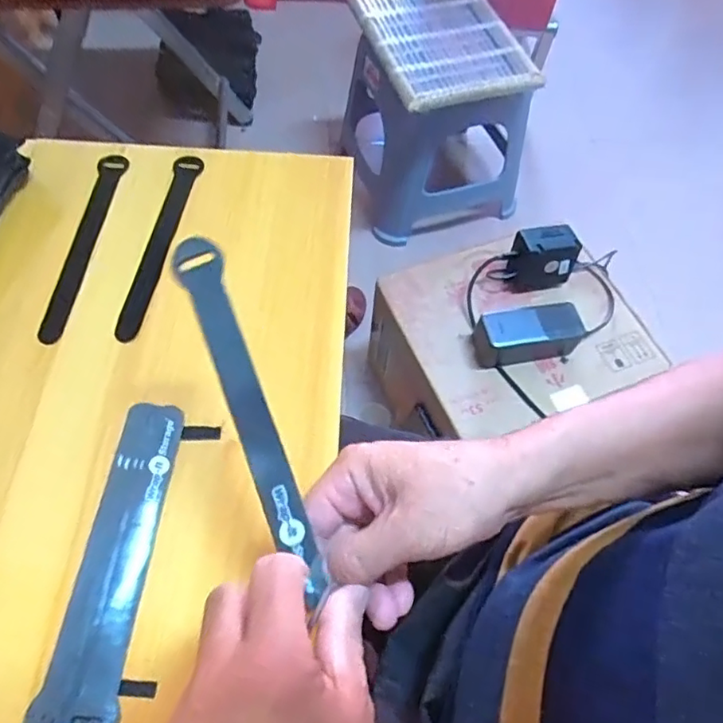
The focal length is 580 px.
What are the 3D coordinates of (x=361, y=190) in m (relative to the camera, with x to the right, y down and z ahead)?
(-0.001, -0.337, 1.148)

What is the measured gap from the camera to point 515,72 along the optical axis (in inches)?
34.75

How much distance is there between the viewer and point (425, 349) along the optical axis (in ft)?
2.488

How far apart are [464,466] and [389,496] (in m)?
0.041

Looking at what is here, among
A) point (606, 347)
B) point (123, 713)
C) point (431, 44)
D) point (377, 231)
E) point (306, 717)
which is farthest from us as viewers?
point (377, 231)

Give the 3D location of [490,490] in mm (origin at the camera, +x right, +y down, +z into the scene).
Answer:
(63, 64, 287)

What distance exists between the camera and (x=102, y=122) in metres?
0.870

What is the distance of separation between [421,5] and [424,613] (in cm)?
96.7

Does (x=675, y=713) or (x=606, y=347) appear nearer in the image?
(x=675, y=713)

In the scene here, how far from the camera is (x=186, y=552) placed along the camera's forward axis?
0.370m

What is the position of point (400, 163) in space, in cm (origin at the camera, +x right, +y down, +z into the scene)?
(7.3, -36.5, 107.4)

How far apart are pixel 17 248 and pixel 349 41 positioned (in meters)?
1.312

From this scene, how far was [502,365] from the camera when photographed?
75.0 cm

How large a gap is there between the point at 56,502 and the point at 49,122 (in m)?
0.624

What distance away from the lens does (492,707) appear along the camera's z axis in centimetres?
36.6

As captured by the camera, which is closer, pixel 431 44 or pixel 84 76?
pixel 431 44

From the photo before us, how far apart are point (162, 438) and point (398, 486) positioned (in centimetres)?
18.9

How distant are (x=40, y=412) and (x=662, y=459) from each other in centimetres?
40.9

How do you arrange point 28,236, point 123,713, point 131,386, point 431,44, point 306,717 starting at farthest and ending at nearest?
point 431,44 → point 28,236 → point 131,386 → point 123,713 → point 306,717

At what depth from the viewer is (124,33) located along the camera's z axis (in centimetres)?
112.7

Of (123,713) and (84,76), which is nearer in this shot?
(123,713)

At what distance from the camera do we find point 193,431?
1.340 feet

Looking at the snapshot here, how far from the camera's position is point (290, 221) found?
51.0 centimetres
